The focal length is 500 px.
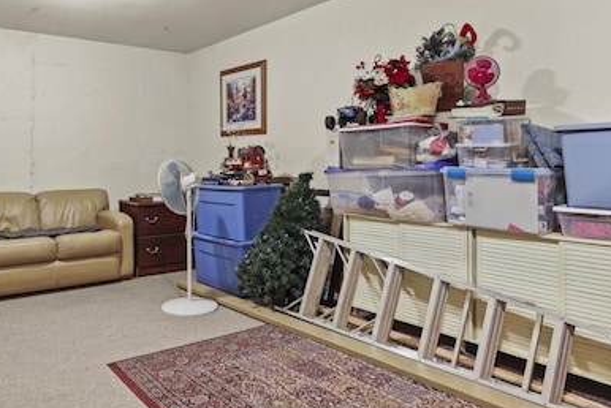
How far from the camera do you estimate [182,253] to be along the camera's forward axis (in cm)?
510

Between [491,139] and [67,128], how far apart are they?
4162 mm

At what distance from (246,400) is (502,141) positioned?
6.11 ft

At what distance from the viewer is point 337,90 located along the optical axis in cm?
412

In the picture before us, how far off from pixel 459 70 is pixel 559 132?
919 mm

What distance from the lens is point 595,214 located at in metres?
2.47

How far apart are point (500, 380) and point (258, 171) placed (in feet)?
8.13

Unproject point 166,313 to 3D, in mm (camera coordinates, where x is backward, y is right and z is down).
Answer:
(-3659, -1034, 807)

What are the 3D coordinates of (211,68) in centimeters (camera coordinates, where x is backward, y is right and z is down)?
(-551, -109, -156)

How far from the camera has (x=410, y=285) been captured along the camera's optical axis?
3.26 metres

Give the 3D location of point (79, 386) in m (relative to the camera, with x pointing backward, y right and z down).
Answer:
(-2.48, -1.14, 0.92)

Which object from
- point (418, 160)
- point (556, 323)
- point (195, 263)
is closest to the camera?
point (556, 323)

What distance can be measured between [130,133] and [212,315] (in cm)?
276

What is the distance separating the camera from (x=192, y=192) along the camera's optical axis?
4019mm

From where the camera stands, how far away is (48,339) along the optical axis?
3.09 metres

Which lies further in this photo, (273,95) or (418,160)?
(273,95)

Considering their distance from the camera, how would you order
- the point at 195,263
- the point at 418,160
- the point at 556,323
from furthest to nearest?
the point at 195,263 → the point at 418,160 → the point at 556,323

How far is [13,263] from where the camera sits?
152 inches

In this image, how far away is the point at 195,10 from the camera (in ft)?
13.7

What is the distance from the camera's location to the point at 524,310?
2.75 m

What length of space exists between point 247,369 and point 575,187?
1.85 m

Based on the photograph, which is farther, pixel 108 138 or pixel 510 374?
pixel 108 138

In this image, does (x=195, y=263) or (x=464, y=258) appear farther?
(x=195, y=263)
